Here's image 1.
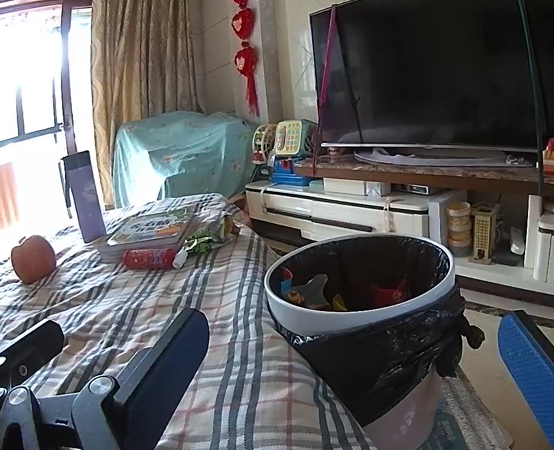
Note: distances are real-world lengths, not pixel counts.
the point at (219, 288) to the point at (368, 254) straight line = 0.195 metres
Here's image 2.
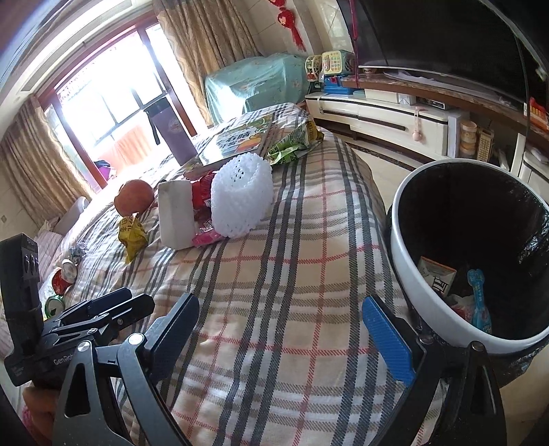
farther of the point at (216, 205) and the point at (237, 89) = the point at (237, 89)
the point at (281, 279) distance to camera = 0.172 metres
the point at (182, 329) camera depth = 0.085 metres
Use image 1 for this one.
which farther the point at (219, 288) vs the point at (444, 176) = the point at (444, 176)
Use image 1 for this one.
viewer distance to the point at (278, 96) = 2.162 metres
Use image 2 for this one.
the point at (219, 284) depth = 0.189 metres
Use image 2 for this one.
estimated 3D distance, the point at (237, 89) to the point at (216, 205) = 1.781 metres
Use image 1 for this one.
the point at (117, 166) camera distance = 2.371 metres
